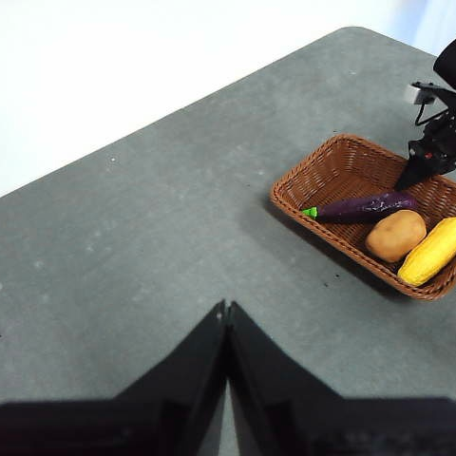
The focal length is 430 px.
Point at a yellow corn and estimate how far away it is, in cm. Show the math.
Location: (434, 253)
Opposite edges: (423, 240), (447, 263)
Size in pixels = sqrt((447 - 423)^2 + (263 - 240)^2) = 33 px
Real size: about 4.3 cm
Distance from the camera = focal length * real size / size in pixels = 430 * 4.3 / 33 = 56.0 cm
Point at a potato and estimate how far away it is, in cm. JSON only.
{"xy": [396, 235], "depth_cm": 59.5}
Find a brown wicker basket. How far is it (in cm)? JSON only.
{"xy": [342, 157], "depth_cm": 76.3}
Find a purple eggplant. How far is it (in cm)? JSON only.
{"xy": [362, 206], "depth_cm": 65.6}
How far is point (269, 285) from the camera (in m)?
0.641
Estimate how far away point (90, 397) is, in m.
0.554
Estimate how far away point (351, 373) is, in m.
0.547
